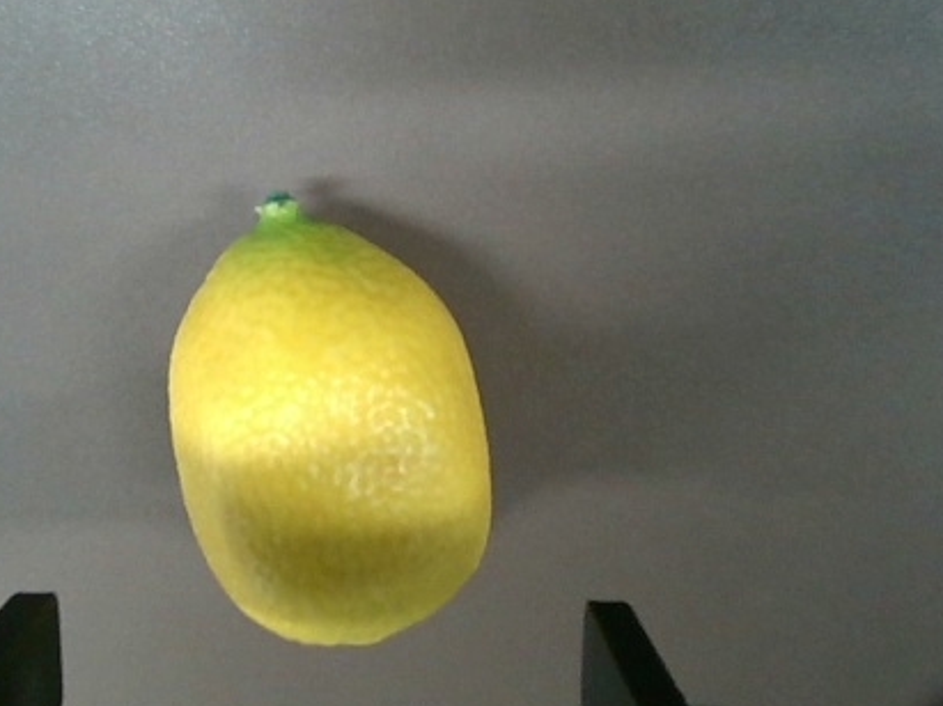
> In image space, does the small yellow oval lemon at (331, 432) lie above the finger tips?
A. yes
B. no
A
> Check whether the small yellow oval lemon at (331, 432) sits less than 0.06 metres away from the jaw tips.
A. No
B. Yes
B
